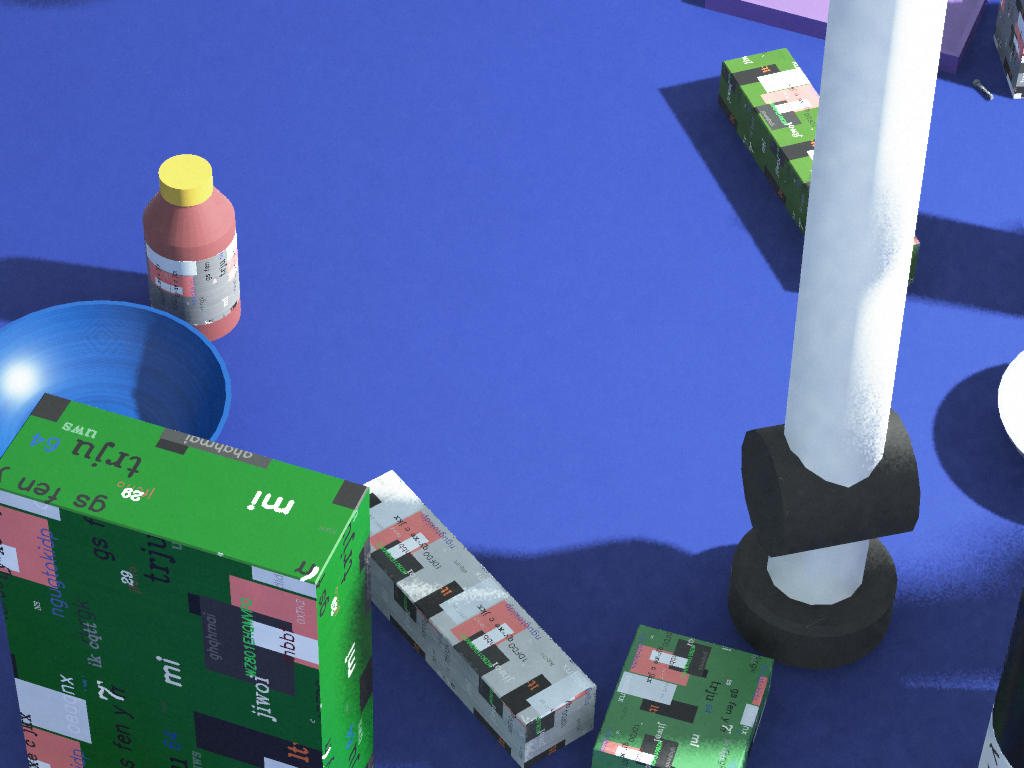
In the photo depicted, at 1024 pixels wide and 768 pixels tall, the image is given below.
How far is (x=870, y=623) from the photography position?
4.687 feet

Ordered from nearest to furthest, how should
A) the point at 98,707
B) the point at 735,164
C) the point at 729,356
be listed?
1. the point at 98,707
2. the point at 729,356
3. the point at 735,164

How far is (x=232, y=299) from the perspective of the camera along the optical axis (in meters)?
1.598

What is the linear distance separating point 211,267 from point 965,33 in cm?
55.6

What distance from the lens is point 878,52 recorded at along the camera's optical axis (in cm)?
119.0

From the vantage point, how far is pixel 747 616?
1.440 m

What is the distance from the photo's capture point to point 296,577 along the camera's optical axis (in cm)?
119.7

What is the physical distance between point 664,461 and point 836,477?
0.200 meters

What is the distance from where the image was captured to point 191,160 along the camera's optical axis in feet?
5.086

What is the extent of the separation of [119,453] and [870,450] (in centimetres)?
37.5

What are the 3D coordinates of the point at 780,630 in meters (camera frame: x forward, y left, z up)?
(1.426, -0.140, -0.129)

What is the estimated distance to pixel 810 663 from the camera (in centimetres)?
143.7

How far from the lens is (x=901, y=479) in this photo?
4.508 feet

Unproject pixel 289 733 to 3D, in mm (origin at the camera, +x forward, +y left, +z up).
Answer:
(1280, 105, -164)

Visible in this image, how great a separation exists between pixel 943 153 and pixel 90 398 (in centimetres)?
56.9

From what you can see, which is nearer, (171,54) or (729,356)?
(729,356)

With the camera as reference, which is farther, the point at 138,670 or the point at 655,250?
the point at 655,250
